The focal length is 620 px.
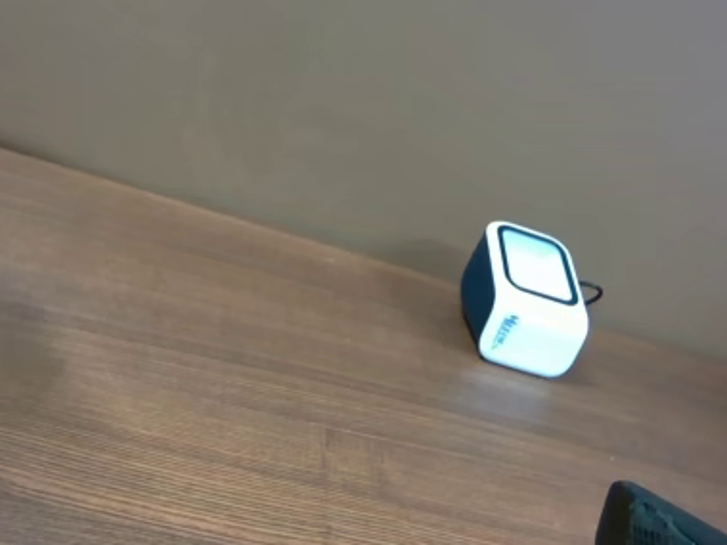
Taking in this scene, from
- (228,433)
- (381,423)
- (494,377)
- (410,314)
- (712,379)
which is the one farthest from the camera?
(712,379)

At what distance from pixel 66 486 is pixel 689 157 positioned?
0.628 metres

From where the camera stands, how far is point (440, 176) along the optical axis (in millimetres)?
630

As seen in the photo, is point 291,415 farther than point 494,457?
No

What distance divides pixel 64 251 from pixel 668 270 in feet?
2.005

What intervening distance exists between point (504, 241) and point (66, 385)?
39.1 centimetres

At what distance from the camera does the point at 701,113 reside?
63.1 centimetres

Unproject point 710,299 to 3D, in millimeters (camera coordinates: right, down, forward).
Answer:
(381, 31, 733)

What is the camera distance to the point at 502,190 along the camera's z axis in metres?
0.644

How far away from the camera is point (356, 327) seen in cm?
51.0

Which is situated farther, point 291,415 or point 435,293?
point 435,293

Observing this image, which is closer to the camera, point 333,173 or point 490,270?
point 490,270

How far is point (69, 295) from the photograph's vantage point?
1.314 ft

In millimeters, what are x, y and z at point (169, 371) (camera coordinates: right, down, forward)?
(-122, 62, 375)

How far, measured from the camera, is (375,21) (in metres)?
0.558

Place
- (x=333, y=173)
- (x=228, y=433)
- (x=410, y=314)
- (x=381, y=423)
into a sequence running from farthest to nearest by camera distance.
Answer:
(x=333, y=173), (x=410, y=314), (x=381, y=423), (x=228, y=433)

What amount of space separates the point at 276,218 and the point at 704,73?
0.420 metres

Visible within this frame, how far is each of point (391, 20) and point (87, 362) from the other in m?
0.391

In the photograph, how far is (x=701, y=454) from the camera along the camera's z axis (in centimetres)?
54.8

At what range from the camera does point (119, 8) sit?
20.68 inches

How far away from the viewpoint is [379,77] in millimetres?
579

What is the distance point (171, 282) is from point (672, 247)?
1.725 ft

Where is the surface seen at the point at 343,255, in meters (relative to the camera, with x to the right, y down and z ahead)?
(-0.022, -0.017, 0.626)
